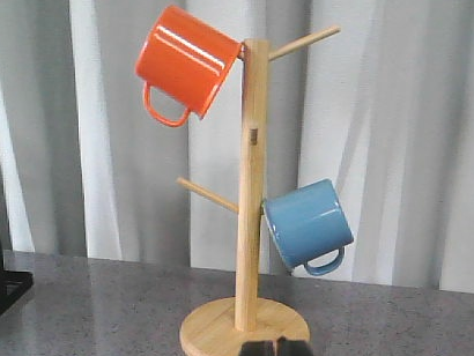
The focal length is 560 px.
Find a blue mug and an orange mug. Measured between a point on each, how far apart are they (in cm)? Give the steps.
Blue mug: at (305, 220), depth ≈ 50.4 cm
Orange mug: at (187, 58), depth ≈ 45.3 cm
Offset across the image ≈ 15.9 cm
Depth offset = 50.4 - 45.3 = 5.1 cm
Total distance = √(offset across the image² + depth offset²) = √(15.9² + 5.1²) = 16.7 cm
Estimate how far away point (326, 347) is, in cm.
57.2
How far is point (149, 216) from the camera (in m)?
0.747
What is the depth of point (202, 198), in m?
0.711
